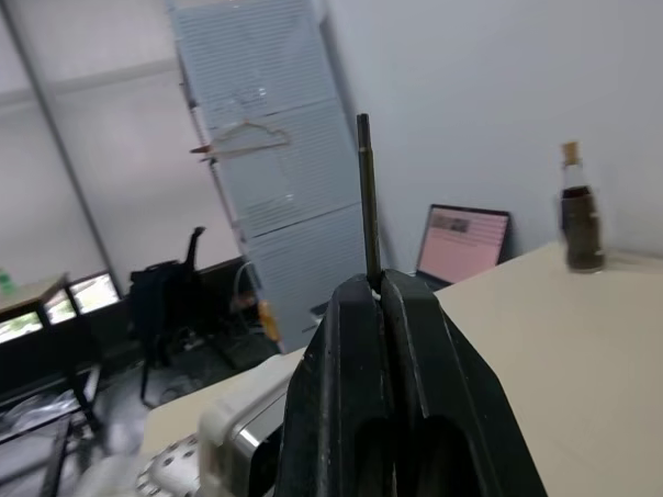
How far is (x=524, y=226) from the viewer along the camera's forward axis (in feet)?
2.983

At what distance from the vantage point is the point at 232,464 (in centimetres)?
15.6

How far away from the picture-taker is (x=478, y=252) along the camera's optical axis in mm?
1023

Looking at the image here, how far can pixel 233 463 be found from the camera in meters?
0.155

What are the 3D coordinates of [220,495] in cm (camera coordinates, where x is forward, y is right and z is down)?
(16.3, -4.2, 9.4)

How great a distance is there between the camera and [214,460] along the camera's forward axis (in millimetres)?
161

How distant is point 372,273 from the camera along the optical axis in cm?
9.8

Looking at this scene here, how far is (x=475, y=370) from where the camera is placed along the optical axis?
2.61 inches

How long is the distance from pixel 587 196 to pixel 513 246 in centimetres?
32.9

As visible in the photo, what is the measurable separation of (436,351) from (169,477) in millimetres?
210

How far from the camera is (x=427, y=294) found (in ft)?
0.262

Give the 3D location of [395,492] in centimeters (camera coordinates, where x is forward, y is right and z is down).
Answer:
(6.7, 1.0, 3.8)

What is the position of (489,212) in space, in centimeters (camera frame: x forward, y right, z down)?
(99.8, 36.5, -8.4)

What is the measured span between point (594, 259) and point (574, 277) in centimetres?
3.9

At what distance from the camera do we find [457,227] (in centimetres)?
110.6
